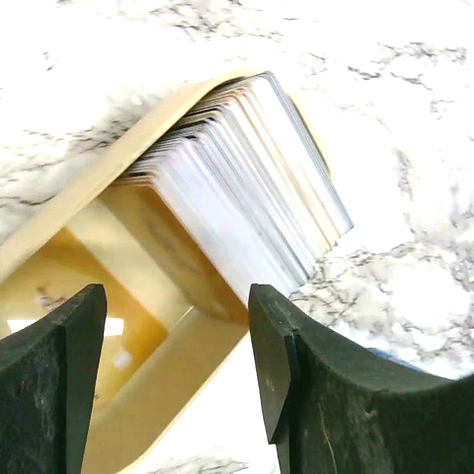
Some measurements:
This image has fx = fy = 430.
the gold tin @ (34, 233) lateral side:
left
